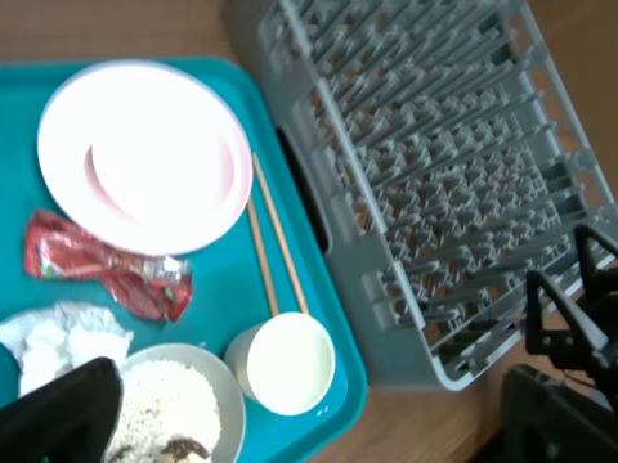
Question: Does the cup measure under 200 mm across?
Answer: Yep

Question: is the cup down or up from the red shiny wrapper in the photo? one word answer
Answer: Down

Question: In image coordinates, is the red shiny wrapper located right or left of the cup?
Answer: Left

